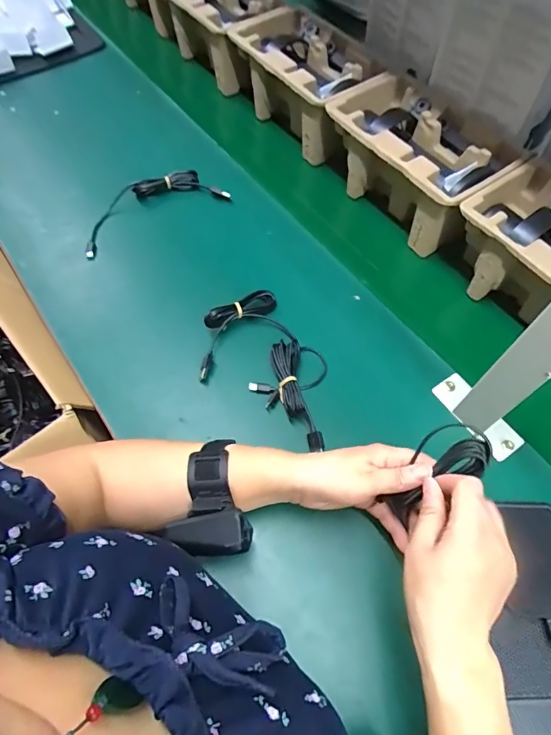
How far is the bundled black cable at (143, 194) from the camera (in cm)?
61.7
